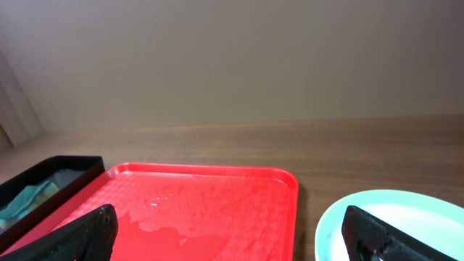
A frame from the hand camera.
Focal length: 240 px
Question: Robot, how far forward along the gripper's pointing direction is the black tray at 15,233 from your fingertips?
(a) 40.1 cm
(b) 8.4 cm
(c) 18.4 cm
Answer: (c) 18.4 cm

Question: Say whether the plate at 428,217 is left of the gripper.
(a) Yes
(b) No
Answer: (b) No

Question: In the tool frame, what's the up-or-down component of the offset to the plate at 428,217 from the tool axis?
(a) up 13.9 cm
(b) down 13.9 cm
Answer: (b) down 13.9 cm

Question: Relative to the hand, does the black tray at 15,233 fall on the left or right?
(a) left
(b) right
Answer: (a) left

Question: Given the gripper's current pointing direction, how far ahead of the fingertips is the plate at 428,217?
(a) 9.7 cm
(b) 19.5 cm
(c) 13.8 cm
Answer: (c) 13.8 cm

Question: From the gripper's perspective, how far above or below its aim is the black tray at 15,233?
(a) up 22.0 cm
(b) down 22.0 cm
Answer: (b) down 22.0 cm

